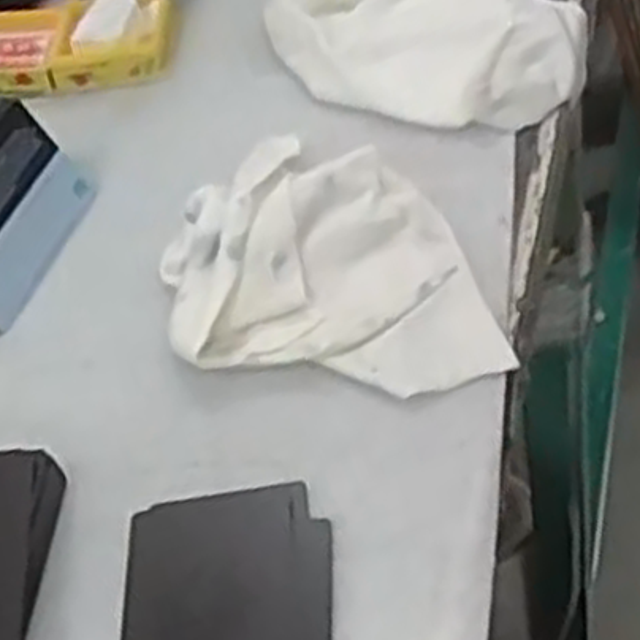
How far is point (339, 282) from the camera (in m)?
0.445
